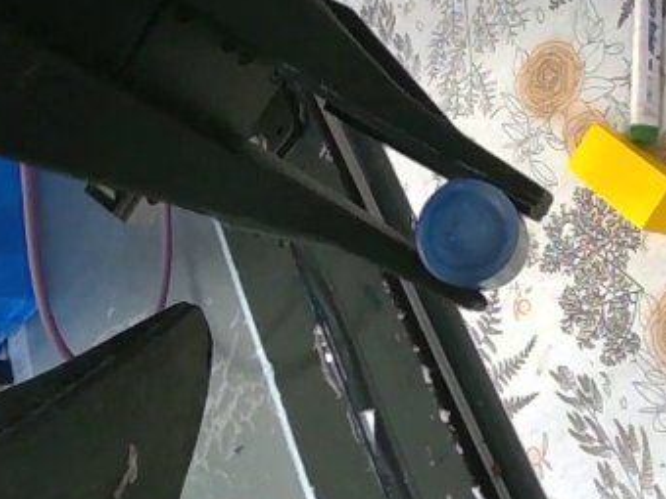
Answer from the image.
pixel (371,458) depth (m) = 0.494
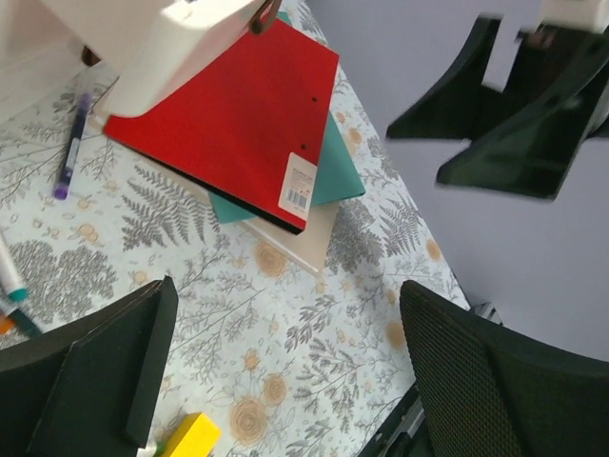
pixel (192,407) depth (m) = 0.343
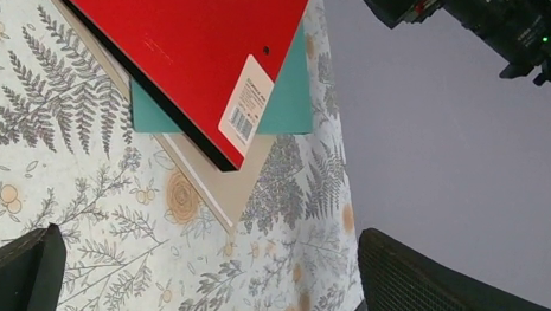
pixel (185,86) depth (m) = 0.368
